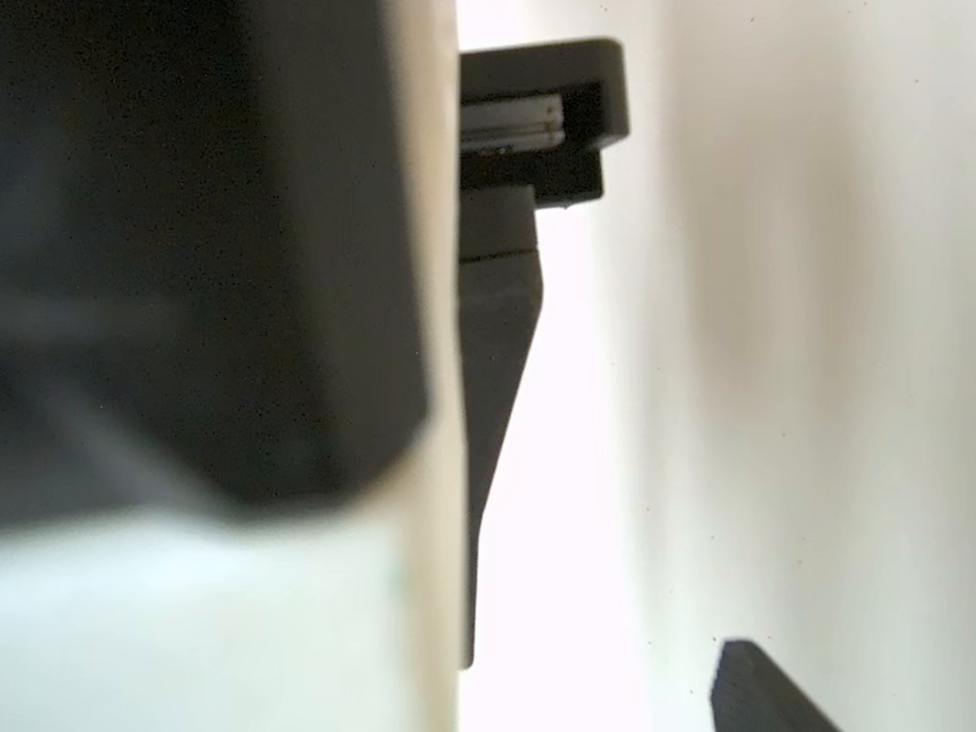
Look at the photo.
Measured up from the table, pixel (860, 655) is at 0.0 cm.
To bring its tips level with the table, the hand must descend 16.6 cm.
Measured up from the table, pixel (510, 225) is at 17.1 cm.
